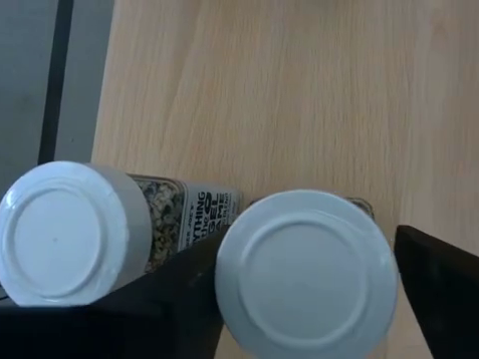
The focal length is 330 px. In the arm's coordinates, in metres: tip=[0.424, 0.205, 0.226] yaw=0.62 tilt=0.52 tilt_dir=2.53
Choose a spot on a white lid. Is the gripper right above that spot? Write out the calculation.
White lid: at (307, 274)
Where the gripper would land: (318, 240)
Gap right in the picture ≈ 0.001 m
Gap up in the picture ≈ -0.007 m
Picture right, in the arm's axes = (cos(yaw), sin(yaw)) = (cos(0.62), sin(0.62)) = (0.814, 0.581)
Picture up, in the arm's axes = (-sin(yaw), cos(yaw)) = (-0.581, 0.814)
Move = gap right × picture right + gap up × picture up = 0.001 × (0.814, 0.581) + (-0.007) × (-0.581, 0.814) = (0.005, -0.005) m
Goal = tip + move = (0.424, 0.205) + (0.005, -0.005) = (0.429, 0.200) m
Length of the move = √(0.005² + (-0.005)²) = 0.007 m
Lined up (within 0.02 m)? 0.007 < 0.02, so yes
